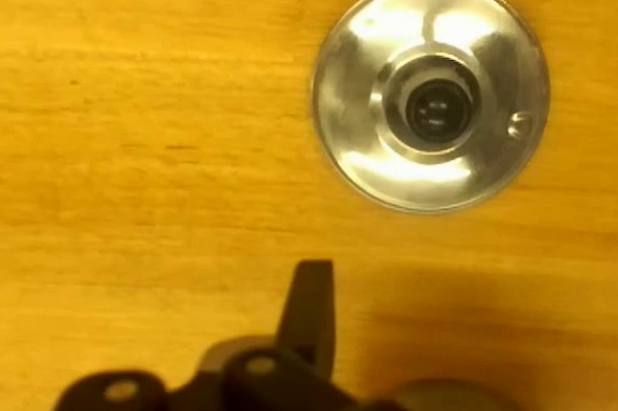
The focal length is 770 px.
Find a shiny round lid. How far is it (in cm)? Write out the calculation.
Position in the image: (430, 86)
Opposite edges: (324, 148), (536, 42)
Size in pixels = √((536 - 324)² + (148 - 42)²) = 237 px
Actual size ≈ 9.3 cm
Distance = focal length × actual size / size in pixels = 770 × 9.3 / 237 = 30.2 cm
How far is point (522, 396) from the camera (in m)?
0.36
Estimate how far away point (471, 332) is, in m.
0.35
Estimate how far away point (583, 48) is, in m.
0.31
